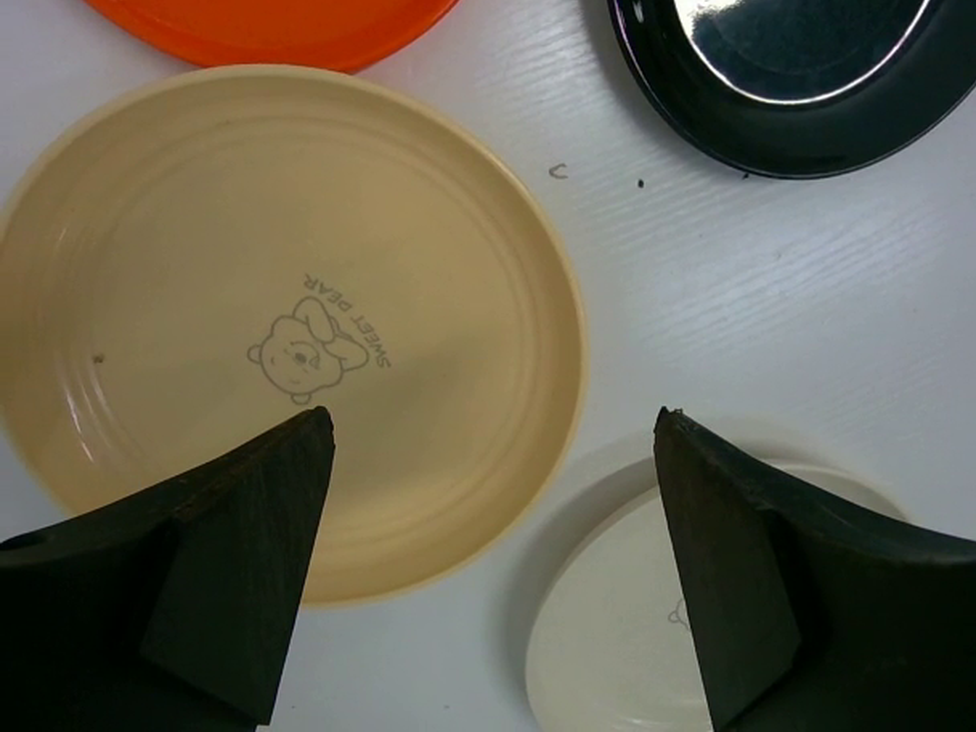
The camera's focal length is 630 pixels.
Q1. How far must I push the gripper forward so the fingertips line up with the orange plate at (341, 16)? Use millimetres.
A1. 123 millimetres

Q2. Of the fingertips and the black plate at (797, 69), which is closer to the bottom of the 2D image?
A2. the fingertips

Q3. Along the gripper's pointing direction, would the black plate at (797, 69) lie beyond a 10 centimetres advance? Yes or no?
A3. yes

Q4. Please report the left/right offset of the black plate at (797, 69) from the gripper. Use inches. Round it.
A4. 4 inches right

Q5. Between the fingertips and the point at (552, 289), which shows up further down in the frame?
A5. the fingertips

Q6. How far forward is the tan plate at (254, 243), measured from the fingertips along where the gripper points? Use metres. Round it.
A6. 0.09 metres

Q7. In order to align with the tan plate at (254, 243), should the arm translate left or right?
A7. left

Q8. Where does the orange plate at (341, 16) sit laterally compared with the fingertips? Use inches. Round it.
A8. 2 inches left

